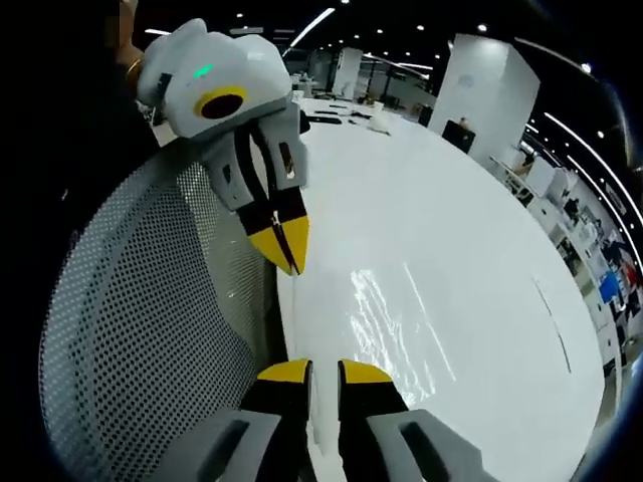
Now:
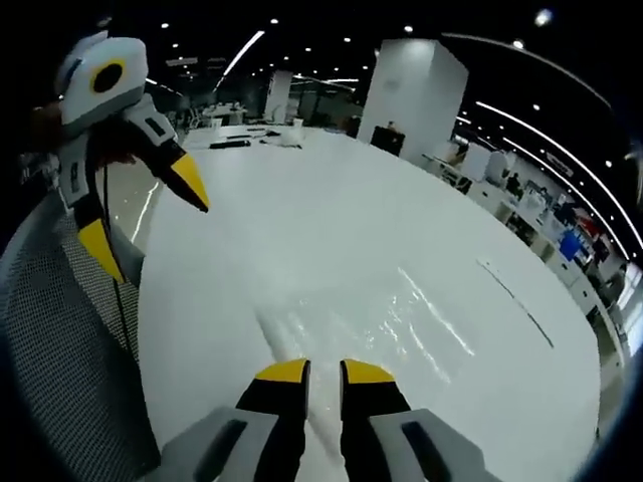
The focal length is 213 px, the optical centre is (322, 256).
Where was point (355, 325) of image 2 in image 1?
[451, 307]
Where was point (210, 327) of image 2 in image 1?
[351, 293]
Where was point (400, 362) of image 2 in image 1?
[475, 340]
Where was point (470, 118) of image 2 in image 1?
[538, 128]
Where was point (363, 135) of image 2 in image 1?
[434, 125]
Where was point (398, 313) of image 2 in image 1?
[476, 304]
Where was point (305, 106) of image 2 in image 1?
[375, 86]
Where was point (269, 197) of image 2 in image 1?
[377, 183]
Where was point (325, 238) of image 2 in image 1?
[427, 232]
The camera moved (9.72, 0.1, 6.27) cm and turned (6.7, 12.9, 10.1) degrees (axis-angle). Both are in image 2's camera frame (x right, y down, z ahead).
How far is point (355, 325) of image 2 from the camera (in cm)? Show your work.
Match in image 1: (451, 307)
Lens distortion: too large to triangulate
Depth by eye ≈ 21.4 cm
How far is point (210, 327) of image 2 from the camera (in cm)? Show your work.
Match in image 1: (351, 293)
Lens distortion: too large to triangulate
Depth by eye ≈ 17.6 cm
